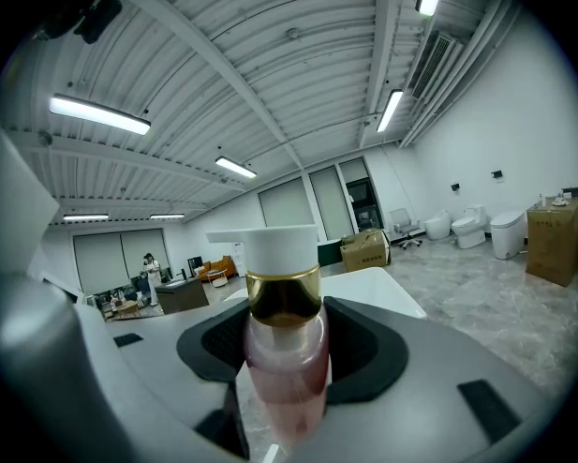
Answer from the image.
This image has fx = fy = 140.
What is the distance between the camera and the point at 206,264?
Approx. 521.5 cm.
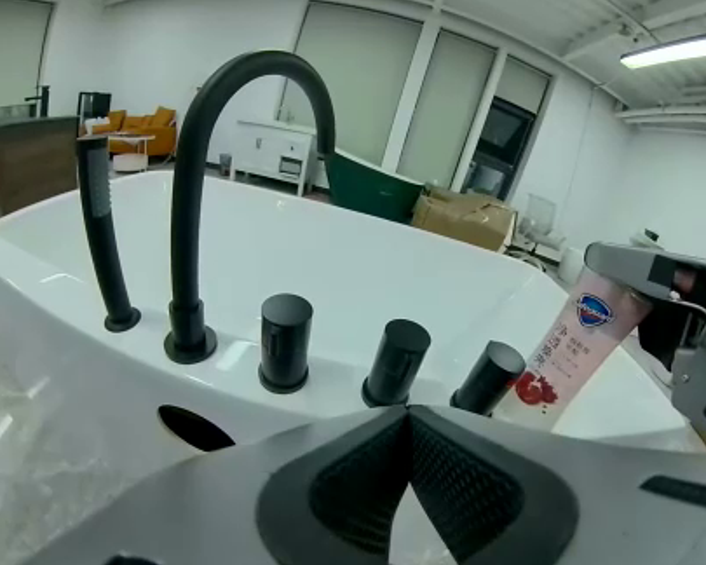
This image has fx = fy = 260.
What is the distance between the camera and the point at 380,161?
Approx. 336.9 cm.
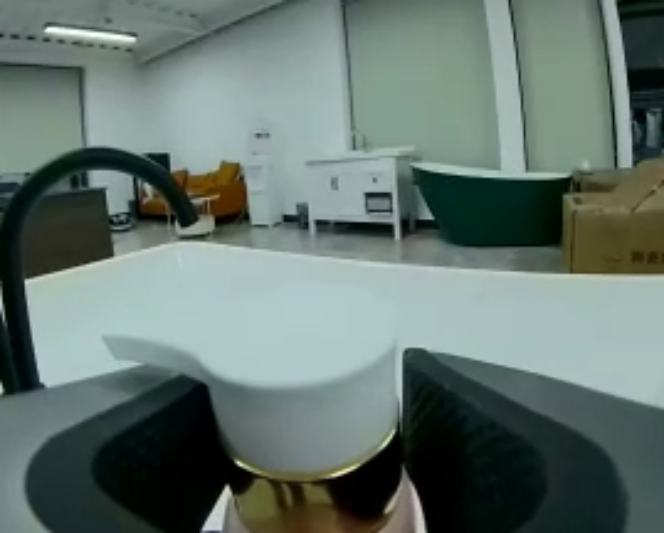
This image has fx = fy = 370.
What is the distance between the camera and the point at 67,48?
Approx. 424.9 cm.
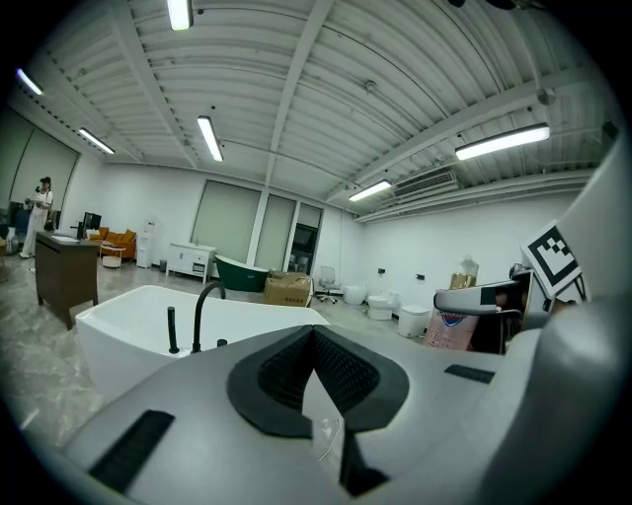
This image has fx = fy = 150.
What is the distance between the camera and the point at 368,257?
Approx. 437.5 cm.
